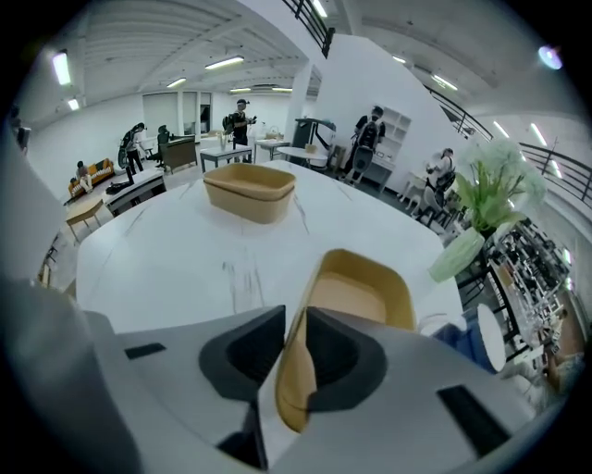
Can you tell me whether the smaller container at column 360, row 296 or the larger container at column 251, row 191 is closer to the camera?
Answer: That's the smaller container.
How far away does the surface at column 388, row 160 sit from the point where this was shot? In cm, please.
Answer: Maybe 280.3 cm.
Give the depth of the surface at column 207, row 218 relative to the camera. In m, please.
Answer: About 0.220 m from the camera.
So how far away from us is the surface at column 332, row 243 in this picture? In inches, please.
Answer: The camera is 9.4 in from the surface at column 332, row 243.
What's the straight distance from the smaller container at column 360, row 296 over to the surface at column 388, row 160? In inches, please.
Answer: It comes to 153.1 in.
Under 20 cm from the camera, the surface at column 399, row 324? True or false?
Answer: true
